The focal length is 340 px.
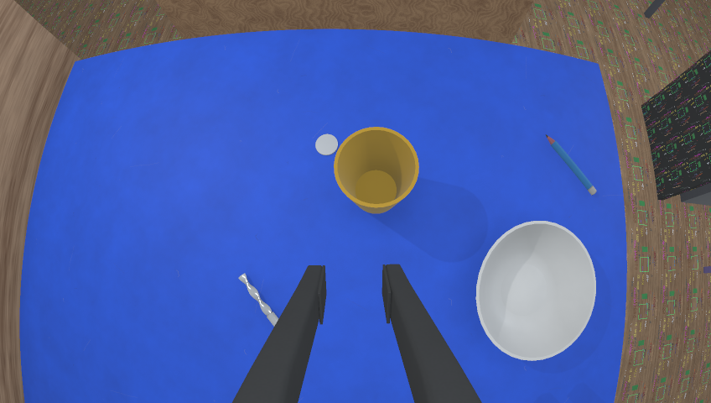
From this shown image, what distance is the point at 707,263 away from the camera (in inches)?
40.30

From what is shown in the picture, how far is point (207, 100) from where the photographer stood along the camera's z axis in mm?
398

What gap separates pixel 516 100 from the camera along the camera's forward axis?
376mm

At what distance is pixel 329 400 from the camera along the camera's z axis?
0.313 meters

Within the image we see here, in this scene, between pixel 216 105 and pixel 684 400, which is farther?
pixel 684 400

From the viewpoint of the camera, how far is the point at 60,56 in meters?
0.407

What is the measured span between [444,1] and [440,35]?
36.6 centimetres

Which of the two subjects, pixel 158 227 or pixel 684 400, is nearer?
pixel 158 227

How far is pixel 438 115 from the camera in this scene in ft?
1.232

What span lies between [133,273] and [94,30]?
214.5 centimetres

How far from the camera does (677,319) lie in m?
0.987

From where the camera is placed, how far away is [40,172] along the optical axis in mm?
398

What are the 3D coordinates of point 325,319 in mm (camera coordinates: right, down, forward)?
(-30, 120, 333)

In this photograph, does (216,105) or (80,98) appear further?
(80,98)

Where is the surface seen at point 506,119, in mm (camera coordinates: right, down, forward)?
(179, -97, 371)

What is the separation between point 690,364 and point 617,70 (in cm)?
150.1

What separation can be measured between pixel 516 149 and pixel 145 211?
0.454m

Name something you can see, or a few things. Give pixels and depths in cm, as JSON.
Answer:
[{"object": "pen", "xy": [572, 165], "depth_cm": 34.6}, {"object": "coin", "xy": [326, 144], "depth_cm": 37.2}, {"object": "cup", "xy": [376, 168], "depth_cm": 35.7}, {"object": "bowl", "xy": [536, 290], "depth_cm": 32.2}]
